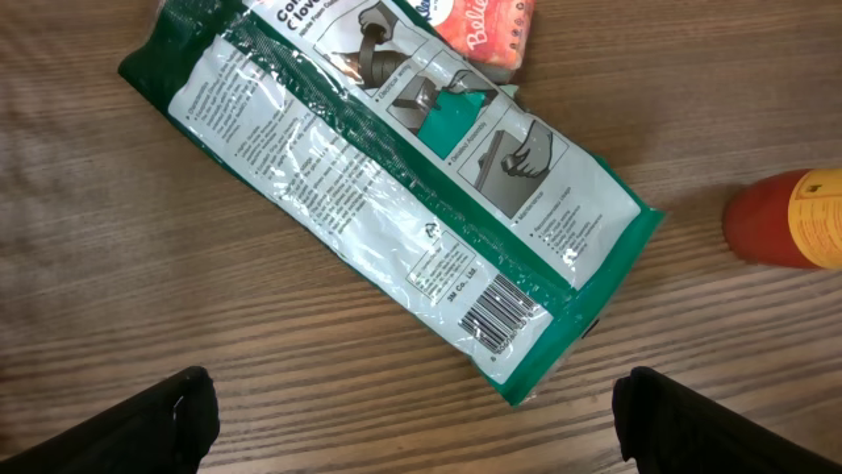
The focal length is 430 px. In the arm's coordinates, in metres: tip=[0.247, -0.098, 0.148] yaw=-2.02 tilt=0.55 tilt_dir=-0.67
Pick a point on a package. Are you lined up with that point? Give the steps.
Package: at (490, 223)
Where the gripper would land: (384, 314)
Offset right in the image ~ 0.053 m
Offset up in the image ~ 0.051 m
Image right, in the arm's axes = (cos(yaw), sin(yaw)) = (cos(-2.02), sin(-2.02)) = (-0.434, -0.901)
Image up, in the arm's axes = (-sin(yaw), cos(yaw)) = (0.901, -0.434)
Move = offset right * image right + offset up * image up = 0.053 * (-0.434, -0.901) + 0.051 * (0.901, -0.434) = (0.023, -0.070) m
Goal = tip + move = (0.247, -0.098) + (0.023, -0.070) = (0.270, -0.168) m
Length of the move = sqrt(0.023**2 + (-0.070)**2) = 0.074 m
Lined up (within 0.02 m)? 0.074 >= 0.02, so no
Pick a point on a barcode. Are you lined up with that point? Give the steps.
Barcode: at (497, 315)
Where the gripper would land: (384, 314)
Offset right in the image ~ 0.060 m
Offset up in the image ~ 0.002 m
Image right, in the arm's axes = (cos(yaw), sin(yaw)) = (cos(-2.02), sin(-2.02)) = (-0.434, -0.901)
Image up, in the arm's axes = (-sin(yaw), cos(yaw)) = (0.901, -0.434)
Move = offset right * image right + offset up * image up = 0.060 * (-0.434, -0.901) + 0.002 * (0.901, -0.434) = (-0.024, -0.055) m
Goal = tip + move = (0.247, -0.098) + (-0.024, -0.055) = (0.223, -0.153) m
Length of the move = sqrt((-0.024)**2 + (-0.055)**2) = 0.060 m
Lined up (within 0.02 m)? 0.060 >= 0.02, so no
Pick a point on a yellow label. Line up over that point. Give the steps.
Yellow label: at (817, 192)
Where the gripper would land: (384, 314)
Offset right in the image ~ 0.234 m
Offset up in the image ~ 0.070 m
Image right, in the arm's axes = (cos(yaw), sin(yaw)) = (cos(-2.02), sin(-2.02)) = (-0.434, -0.901)
Image up, in the arm's axes = (-sin(yaw), cos(yaw)) = (0.901, -0.434)
Move = offset right * image right + offset up * image up = 0.234 * (-0.434, -0.901) + 0.070 * (0.901, -0.434) = (-0.038, -0.241) m
Goal = tip + move = (0.247, -0.098) + (-0.038, -0.241) = (0.209, -0.339) m
Length of the move = sqrt((-0.038)**2 + (-0.241)**2) = 0.244 m
Already lined up (within 0.02 m)? 0.244 >= 0.02, so no
